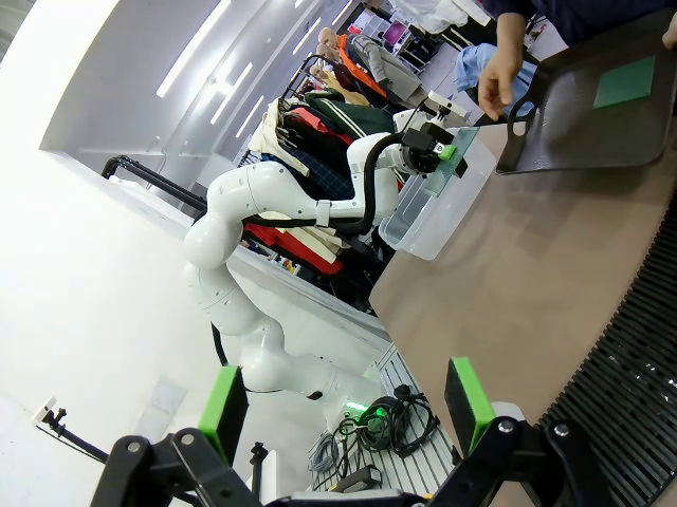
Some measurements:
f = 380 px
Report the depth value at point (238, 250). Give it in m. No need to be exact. ~2.24 metres.
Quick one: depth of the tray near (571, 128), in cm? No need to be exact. ~55 centimetres.
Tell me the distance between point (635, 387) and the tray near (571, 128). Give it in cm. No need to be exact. ~46 centimetres.
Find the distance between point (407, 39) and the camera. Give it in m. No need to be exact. ~6.16 metres.
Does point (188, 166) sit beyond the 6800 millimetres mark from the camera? No.
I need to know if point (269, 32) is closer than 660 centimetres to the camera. Yes.
